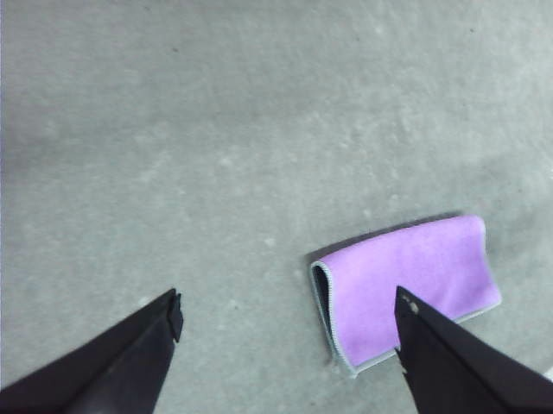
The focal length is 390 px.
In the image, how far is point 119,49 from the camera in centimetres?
34.8

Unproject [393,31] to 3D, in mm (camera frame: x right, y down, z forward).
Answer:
(138, -228, 513)

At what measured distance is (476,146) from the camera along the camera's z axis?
55.8 centimetres

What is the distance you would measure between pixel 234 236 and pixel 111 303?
0.384ft

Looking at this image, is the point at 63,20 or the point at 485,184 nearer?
the point at 63,20

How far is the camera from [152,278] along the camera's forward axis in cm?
33.3

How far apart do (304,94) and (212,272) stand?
217 millimetres

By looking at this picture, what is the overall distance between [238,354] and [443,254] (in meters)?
0.270

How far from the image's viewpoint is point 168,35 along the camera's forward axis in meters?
0.371

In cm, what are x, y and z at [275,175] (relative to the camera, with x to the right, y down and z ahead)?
(-1.3, -3.2, 40.1)

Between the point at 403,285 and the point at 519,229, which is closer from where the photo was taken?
the point at 403,285

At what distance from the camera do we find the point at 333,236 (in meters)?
0.423

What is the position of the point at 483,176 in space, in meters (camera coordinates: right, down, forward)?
(0.276, -0.042, 0.556)

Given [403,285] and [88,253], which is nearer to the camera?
[88,253]

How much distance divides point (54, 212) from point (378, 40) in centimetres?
41.3

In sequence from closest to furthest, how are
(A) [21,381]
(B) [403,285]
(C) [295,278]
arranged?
(A) [21,381] < (C) [295,278] < (B) [403,285]

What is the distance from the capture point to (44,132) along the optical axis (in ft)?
1.021

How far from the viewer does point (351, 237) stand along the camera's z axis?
1.423ft

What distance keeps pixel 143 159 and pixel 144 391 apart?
275 millimetres

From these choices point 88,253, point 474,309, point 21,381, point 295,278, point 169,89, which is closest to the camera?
point 21,381

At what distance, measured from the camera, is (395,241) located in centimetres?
42.5

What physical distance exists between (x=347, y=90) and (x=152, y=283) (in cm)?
30.2

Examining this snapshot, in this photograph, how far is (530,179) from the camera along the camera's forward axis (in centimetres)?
60.6
